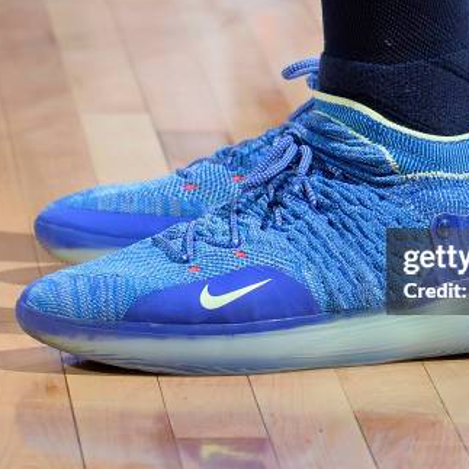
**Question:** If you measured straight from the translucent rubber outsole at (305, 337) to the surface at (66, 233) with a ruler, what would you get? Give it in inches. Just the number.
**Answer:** 8.3

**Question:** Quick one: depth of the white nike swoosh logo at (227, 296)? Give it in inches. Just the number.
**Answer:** 59.5

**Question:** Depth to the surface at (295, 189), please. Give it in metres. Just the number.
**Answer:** 1.537

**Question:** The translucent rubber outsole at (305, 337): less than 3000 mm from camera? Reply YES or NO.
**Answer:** YES

